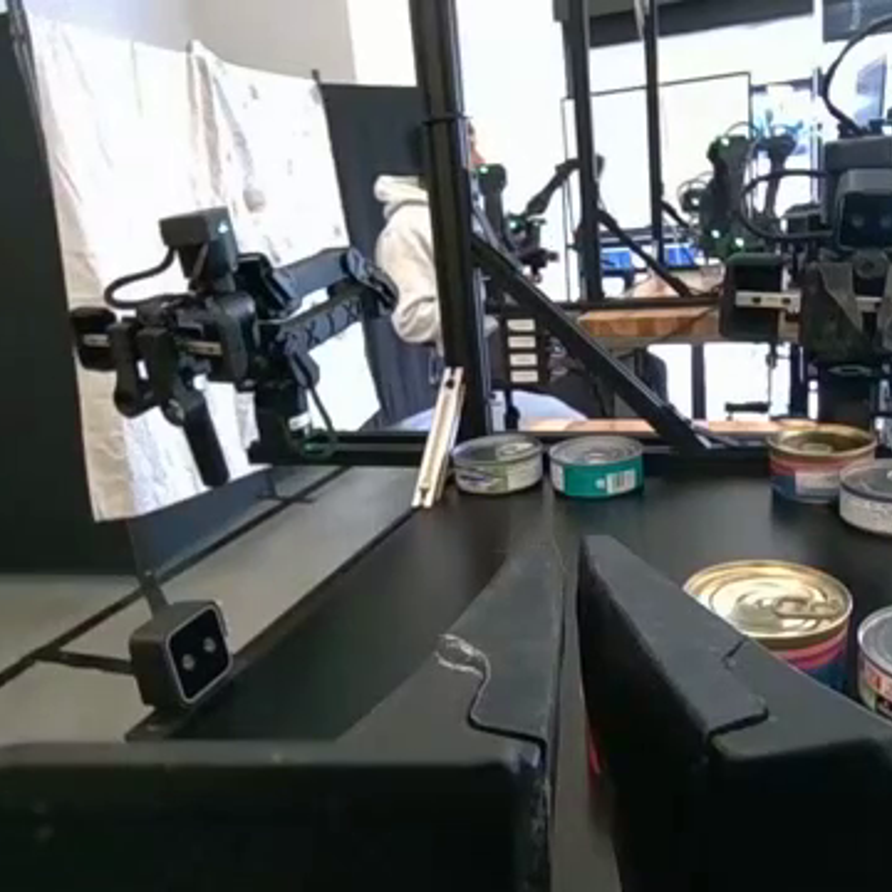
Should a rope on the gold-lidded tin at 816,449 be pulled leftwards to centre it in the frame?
yes

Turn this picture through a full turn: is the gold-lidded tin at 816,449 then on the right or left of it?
right

